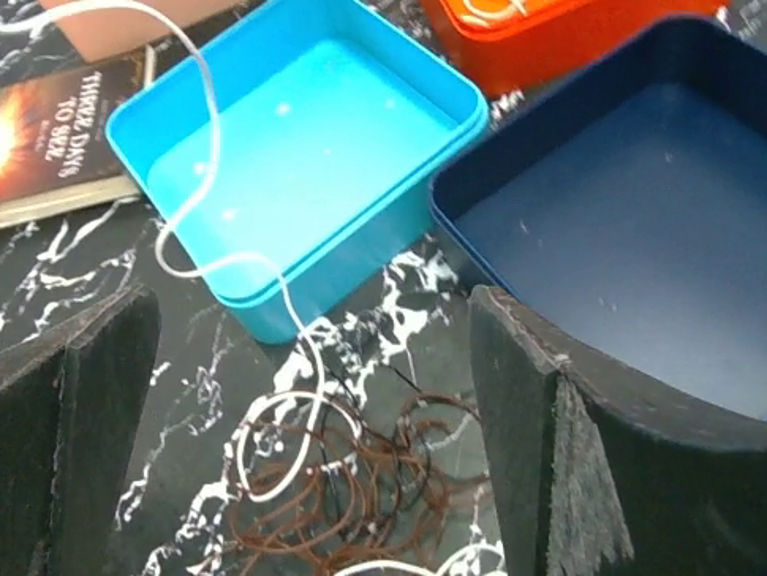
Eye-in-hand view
Operator: Am I, at my fingertips, closer than 200 mm to the book?
Robot: No
Operator: If we only count the gripper's forward direction, how far is the dark blue tray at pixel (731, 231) from the fingertips, in mm?
Robot: Around 139 mm
Operator: sideways move needed to align with the dark blue tray, in mm?
Robot: 212 mm to the right
